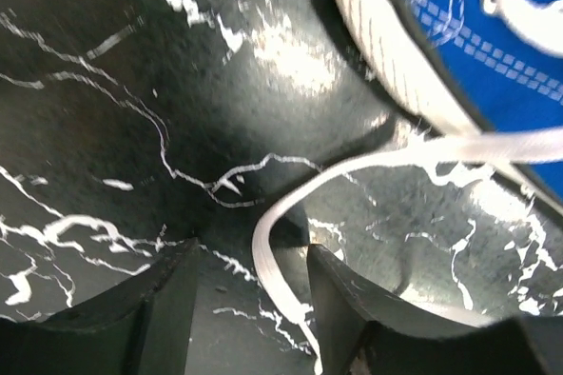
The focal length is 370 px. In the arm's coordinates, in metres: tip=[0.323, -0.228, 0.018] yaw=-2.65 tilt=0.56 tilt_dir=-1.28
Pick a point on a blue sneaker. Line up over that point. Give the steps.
Blue sneaker: at (462, 46)
Where the gripper would land: (253, 244)
Error right in the image ≈ 0.055 m
Error up in the image ≈ 0.076 m
Image right, in the arm's axes = (cos(yaw), sin(yaw)) = (cos(-2.65), sin(-2.65)) = (-0.882, -0.472)
Image up, in the arm's axes = (-sin(yaw), cos(yaw)) = (0.472, -0.882)
Move = error right × image right + error up × image up = 0.055 × (-0.882, -0.472) + 0.076 × (0.472, -0.882) = (-0.013, -0.093) m
Target = tip + move = (0.323, -0.228) + (-0.013, -0.093) = (0.310, -0.321) m
Distance to move = √((-0.013)² + (-0.093)²) = 0.094 m
Lined up before moving (within 0.02 m)? 0.094 ≥ 0.02, so no
